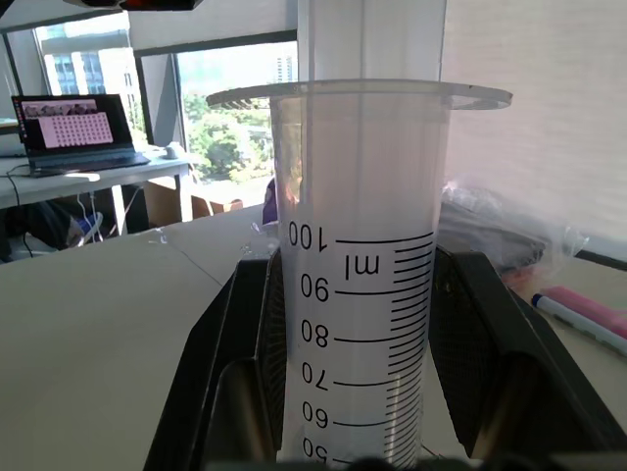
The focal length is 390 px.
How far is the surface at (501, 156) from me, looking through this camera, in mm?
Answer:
759
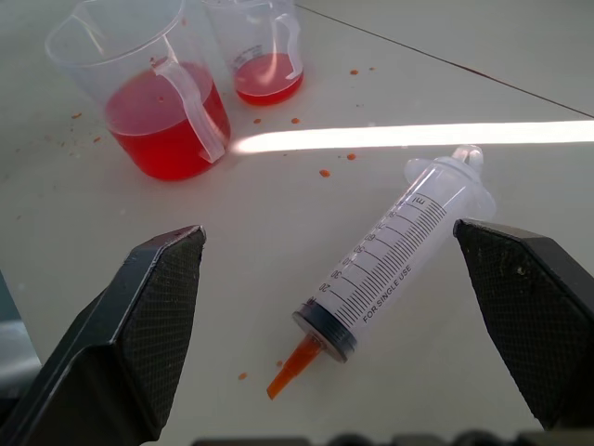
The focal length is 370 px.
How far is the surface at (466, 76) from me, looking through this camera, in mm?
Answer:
325
